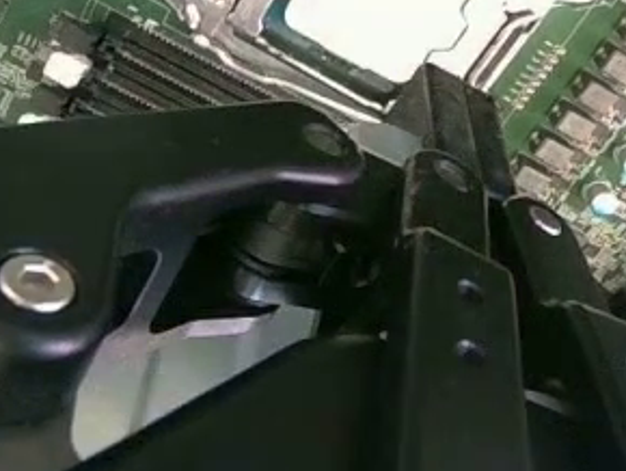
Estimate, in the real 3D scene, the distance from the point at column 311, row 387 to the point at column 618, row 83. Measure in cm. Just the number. 18.4
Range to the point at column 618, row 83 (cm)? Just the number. 23.3
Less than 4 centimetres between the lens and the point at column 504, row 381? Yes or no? no
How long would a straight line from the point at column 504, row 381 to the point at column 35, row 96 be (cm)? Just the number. 18.0
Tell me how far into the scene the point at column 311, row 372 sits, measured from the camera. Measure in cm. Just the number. 8.2
